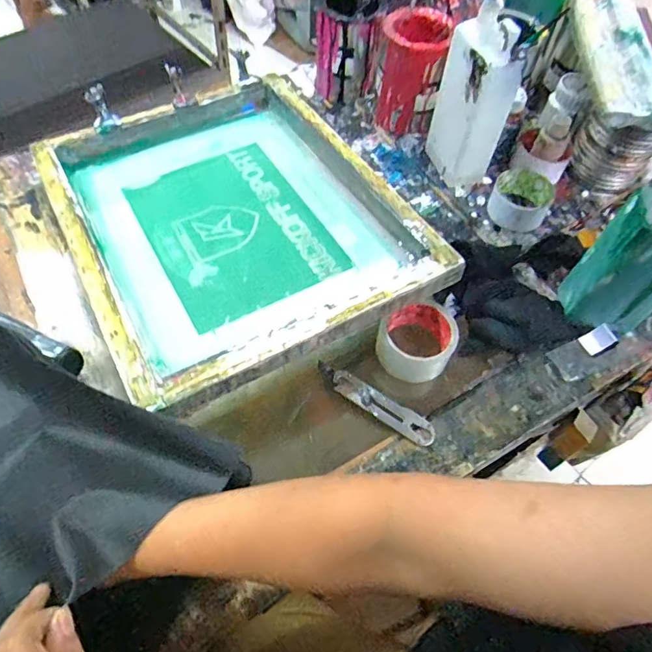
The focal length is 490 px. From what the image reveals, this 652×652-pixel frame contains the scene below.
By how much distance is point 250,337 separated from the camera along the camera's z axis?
20.60 inches

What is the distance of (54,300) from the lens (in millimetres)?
636

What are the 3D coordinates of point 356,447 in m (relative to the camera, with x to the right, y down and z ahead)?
(0.035, 0.141, 0.559)

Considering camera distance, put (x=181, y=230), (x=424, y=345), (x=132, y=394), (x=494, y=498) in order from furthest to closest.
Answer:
1. (x=181, y=230)
2. (x=424, y=345)
3. (x=132, y=394)
4. (x=494, y=498)

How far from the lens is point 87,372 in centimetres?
58.5

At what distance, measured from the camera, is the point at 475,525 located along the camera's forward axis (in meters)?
0.28

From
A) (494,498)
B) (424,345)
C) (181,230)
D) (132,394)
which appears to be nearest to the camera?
(494,498)

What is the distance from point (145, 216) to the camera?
682 millimetres

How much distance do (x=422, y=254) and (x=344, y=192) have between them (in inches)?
6.63

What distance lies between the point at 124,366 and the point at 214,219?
26.9cm

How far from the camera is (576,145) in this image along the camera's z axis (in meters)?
0.71

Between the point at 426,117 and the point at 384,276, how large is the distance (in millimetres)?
336

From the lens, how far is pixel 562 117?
2.312 ft

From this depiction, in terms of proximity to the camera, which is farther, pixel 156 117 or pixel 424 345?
pixel 156 117

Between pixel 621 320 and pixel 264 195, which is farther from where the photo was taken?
pixel 264 195

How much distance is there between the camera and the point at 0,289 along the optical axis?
0.64 metres

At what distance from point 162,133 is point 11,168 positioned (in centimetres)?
23.6

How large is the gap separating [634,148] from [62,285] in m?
0.81

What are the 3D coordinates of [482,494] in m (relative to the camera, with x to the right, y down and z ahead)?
(0.099, 0.107, 0.305)

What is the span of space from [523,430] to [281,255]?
14.60 inches

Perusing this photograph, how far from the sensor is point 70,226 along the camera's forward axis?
0.62m

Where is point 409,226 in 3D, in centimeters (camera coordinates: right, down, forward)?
(10.6, -12.6, 61.3)
